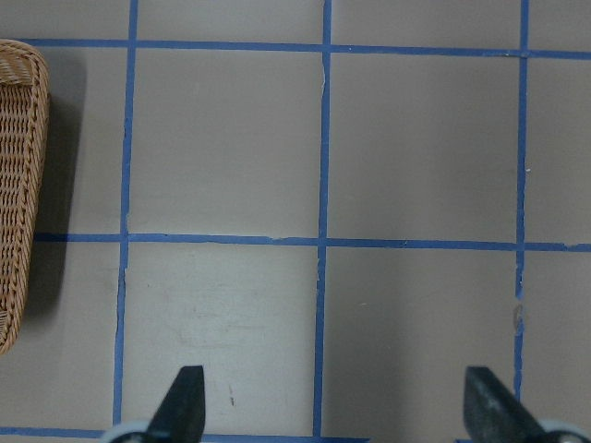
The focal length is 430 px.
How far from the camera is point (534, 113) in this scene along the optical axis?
20.74 inches

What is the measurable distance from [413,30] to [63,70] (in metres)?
0.438

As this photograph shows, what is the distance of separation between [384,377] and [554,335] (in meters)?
0.213

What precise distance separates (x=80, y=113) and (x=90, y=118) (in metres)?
0.014

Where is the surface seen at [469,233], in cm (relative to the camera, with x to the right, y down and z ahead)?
(20.8, 1.6, 52.2)

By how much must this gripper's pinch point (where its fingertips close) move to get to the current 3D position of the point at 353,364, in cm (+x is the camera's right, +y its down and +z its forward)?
(5.3, 11.5, 35.6)

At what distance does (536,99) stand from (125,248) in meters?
0.538

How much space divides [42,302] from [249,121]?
1.101ft

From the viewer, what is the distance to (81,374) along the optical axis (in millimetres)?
516

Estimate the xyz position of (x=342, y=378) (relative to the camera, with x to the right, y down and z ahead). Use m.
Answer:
(0.051, 0.191, 0.516)

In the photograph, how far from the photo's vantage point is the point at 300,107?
1.731 feet

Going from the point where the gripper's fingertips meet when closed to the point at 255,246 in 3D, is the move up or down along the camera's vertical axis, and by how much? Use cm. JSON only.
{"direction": "up", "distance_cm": 2.6}

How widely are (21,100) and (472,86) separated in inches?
21.89

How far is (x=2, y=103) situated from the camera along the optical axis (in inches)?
20.58

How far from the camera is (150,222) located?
523mm

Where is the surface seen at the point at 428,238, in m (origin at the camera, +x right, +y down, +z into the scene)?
(0.157, 0.022, 0.522)

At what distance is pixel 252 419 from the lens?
1.687 feet

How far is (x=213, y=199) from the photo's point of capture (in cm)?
52.4

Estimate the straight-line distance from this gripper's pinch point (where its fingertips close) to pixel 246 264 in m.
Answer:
0.369

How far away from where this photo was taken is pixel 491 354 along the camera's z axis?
0.517 metres

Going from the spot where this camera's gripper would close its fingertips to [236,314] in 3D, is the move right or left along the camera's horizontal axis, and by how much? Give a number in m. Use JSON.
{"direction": "left", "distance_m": 0.088}

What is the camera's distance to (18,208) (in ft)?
1.682
